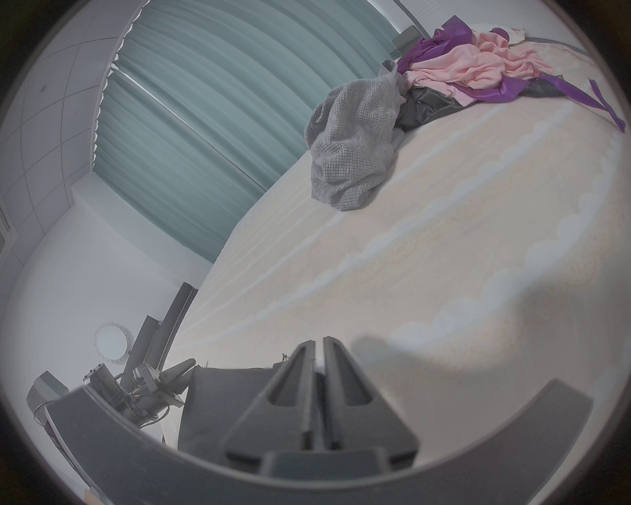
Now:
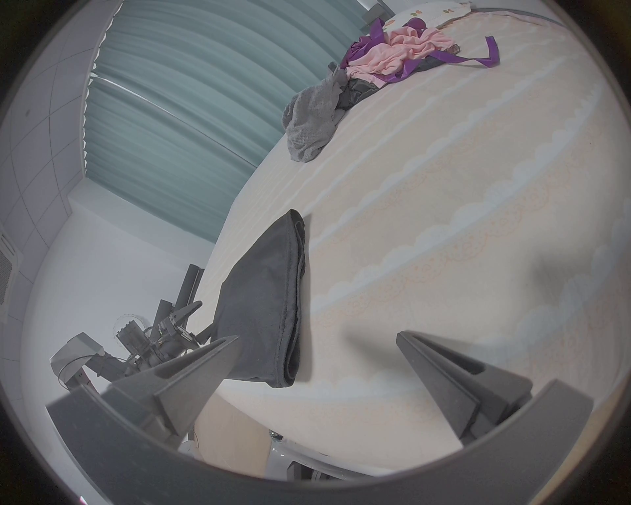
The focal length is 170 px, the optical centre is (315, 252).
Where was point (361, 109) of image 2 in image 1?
[445, 132]
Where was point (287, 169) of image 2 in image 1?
[304, 210]
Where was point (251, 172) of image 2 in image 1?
[259, 195]
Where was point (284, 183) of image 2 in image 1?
[298, 236]
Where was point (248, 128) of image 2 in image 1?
[262, 148]
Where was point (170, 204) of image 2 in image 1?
[172, 216]
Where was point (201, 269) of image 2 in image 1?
[194, 290]
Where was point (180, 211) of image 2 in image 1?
[181, 225]
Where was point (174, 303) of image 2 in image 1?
[159, 322]
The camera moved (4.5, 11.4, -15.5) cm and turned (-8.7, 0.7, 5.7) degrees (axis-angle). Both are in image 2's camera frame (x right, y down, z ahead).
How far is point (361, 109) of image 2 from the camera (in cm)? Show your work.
Same point in image 1: (445, 132)
Lens distortion: too large to triangulate
Depth by eye: about 28.1 cm
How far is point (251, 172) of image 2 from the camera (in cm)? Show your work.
Same point in image 1: (259, 195)
Lens distortion: too large to triangulate
Depth by eye: about 160.3 cm
